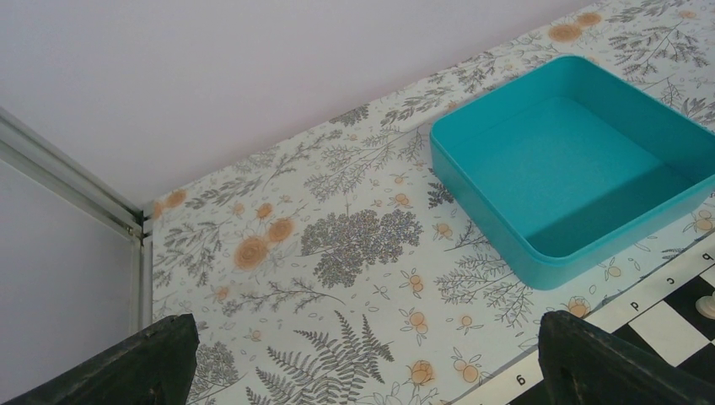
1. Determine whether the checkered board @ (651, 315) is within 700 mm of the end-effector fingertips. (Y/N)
Y
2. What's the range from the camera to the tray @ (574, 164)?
About 370 mm from the camera.
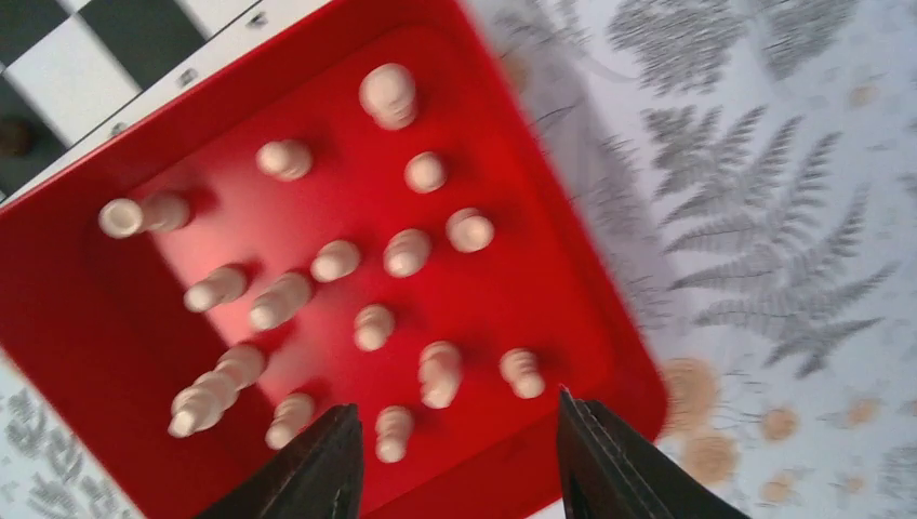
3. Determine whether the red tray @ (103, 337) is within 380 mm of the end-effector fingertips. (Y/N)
Y
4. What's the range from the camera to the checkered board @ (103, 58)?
About 186 mm from the camera.
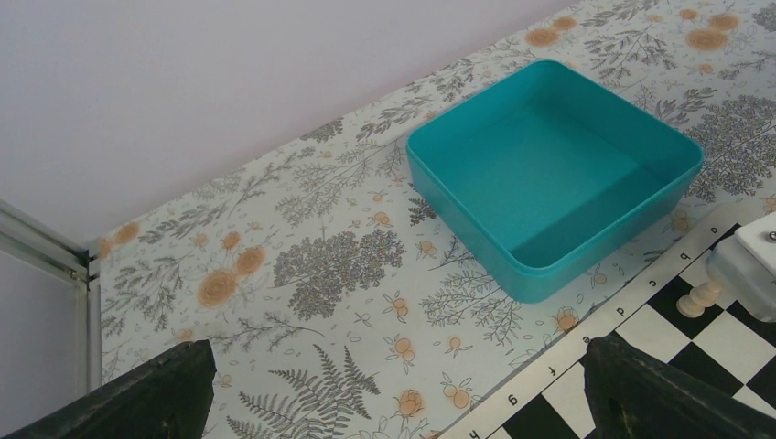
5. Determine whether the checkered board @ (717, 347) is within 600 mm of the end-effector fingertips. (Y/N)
Y
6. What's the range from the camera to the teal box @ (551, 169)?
About 392 mm from the camera.
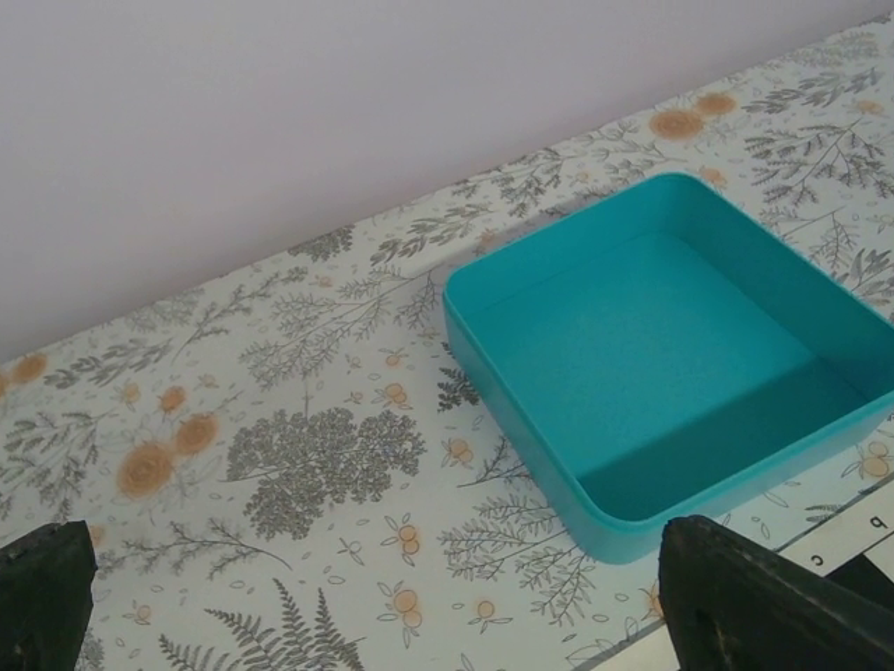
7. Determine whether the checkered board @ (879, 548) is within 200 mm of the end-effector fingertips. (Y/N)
N
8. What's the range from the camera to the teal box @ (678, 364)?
About 371 mm from the camera.
